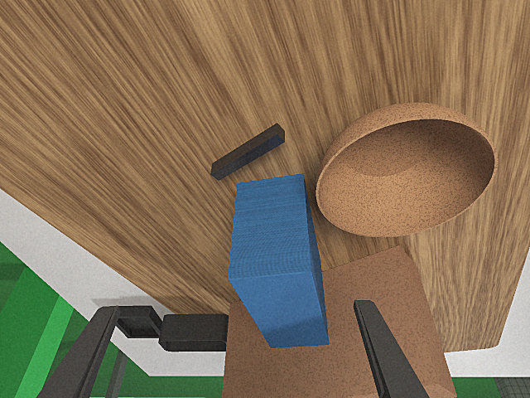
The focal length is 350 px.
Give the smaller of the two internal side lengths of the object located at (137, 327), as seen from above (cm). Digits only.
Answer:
4
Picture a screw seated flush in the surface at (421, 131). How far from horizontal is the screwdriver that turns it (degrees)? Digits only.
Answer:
90
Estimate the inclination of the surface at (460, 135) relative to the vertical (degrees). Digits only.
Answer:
36
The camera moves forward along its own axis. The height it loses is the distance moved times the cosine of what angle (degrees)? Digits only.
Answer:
49
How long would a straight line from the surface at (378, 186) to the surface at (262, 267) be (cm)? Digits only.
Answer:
11
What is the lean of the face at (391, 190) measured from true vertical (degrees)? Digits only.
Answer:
43
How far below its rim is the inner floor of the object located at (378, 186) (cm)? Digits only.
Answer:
4
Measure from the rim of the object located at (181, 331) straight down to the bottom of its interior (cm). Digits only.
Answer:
3
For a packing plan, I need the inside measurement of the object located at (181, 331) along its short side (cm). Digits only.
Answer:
4
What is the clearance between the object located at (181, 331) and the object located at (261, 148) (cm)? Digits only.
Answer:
28
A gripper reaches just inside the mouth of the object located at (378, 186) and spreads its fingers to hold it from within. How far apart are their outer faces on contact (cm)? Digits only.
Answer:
10
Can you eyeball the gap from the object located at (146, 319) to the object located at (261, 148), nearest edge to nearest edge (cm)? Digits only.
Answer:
28
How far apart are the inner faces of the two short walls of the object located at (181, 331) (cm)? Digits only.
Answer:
9
